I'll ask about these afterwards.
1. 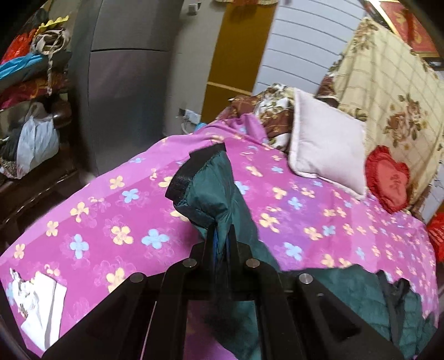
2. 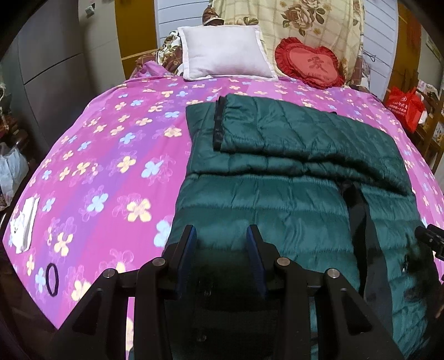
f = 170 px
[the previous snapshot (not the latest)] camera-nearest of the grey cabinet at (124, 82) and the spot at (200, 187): the spot at (200, 187)
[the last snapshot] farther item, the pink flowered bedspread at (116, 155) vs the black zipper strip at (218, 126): the pink flowered bedspread
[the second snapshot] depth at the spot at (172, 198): 21.8 cm
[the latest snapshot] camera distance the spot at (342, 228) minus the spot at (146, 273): 8.7 cm
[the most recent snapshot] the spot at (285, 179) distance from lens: 20.1 cm
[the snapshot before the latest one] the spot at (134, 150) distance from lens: 104.2 cm
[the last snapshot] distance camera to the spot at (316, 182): 20.1 cm
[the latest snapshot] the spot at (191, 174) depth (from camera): 20.7 cm
